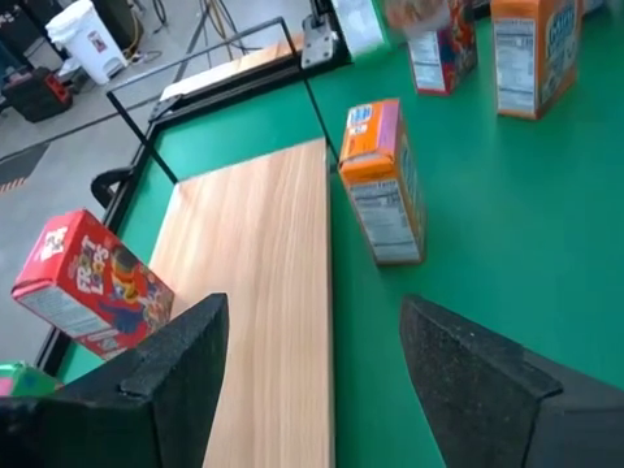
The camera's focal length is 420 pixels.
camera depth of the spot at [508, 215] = 37.8 centimetres
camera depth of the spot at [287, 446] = 26.5 centimetres
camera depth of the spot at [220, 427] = 28.8 centimetres
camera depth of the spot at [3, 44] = 377.4 centimetres
